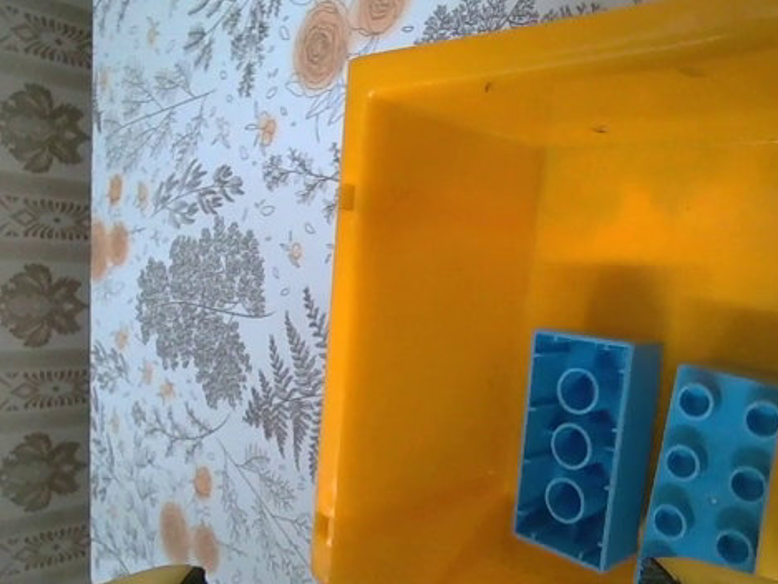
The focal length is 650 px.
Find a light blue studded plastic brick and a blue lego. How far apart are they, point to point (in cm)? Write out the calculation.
Light blue studded plastic brick: pixel (722, 423), depth ≈ 15.7 cm
Blue lego: pixel (594, 387), depth ≈ 18.1 cm
Difference across the image ≈ 2.6 cm
Depth difference = 18.1 - 15.7 = 2.4 cm
Straight-line distance = √(difference across the image² + depth difference²) = √(2.6² + 2.4²) = 3.5 cm
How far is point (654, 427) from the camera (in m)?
0.188
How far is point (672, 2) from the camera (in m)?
0.108
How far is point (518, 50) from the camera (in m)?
0.128
